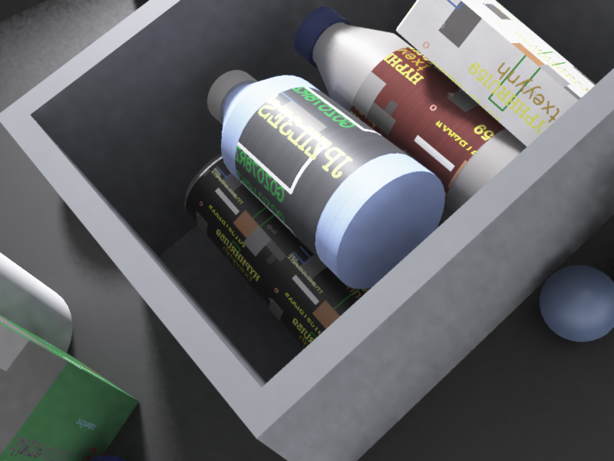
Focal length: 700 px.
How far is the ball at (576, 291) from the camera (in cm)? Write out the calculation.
True size ≈ 4.1 cm
Opposite edges: (576, 265), (576, 340)
Apparent size = 340 − 265 = 75 px
Depth = focal length × true size ÷ apparent size = 700 × 4.1 ÷ 75 = 38.3 cm
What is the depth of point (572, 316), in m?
0.375
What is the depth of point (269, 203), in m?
0.323
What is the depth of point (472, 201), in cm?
26.8
